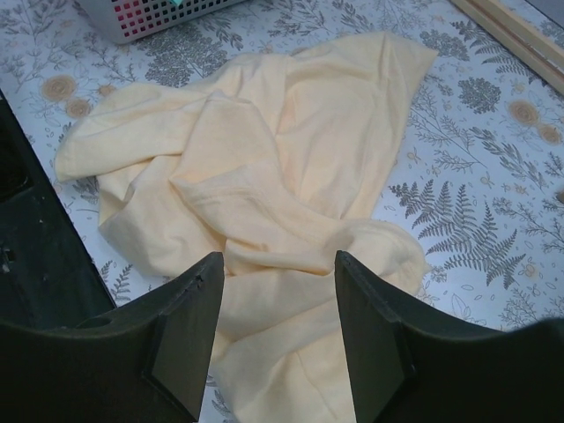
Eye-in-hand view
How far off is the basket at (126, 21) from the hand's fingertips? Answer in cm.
39.0cm.
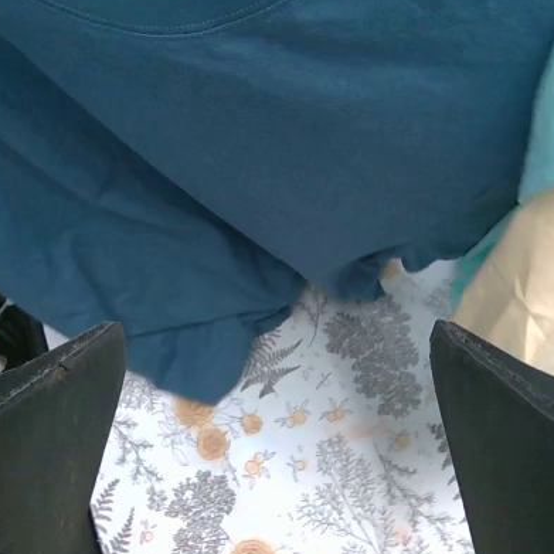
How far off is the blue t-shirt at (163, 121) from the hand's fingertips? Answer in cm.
16.5cm.
